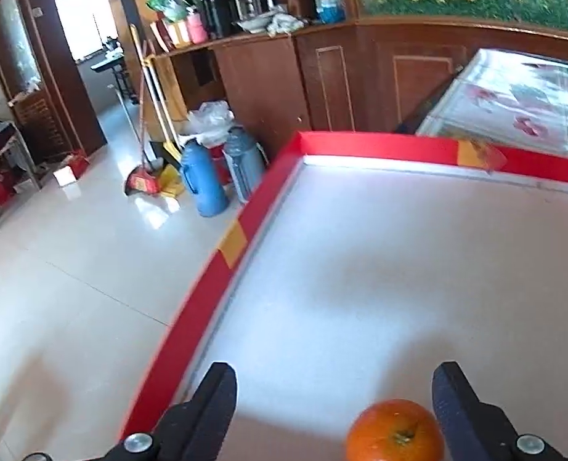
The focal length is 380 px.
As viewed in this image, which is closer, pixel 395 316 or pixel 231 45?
pixel 395 316

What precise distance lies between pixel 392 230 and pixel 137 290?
1.430 meters

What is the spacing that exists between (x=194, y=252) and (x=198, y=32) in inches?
38.66

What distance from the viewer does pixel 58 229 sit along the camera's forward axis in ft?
7.036

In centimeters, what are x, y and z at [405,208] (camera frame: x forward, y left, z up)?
(24.3, -8.0, 1.5)

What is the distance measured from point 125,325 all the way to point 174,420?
4.627 ft

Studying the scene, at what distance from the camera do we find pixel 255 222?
242 mm

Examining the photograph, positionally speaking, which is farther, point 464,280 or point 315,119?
point 315,119

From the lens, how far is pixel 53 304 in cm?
154.5

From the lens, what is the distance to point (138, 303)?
1.403m

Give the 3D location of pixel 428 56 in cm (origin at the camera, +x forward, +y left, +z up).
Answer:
(121.5, -50.2, 65.5)

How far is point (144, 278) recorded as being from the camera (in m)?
1.524

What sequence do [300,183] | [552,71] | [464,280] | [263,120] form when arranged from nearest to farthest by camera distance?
[464,280], [300,183], [552,71], [263,120]

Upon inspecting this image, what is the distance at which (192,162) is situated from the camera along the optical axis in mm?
1599

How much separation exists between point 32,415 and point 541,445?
155.5 cm

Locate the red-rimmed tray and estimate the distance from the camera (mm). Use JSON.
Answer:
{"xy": [401, 148], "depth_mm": 269}

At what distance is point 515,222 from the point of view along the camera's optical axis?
217mm

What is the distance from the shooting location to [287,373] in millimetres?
166
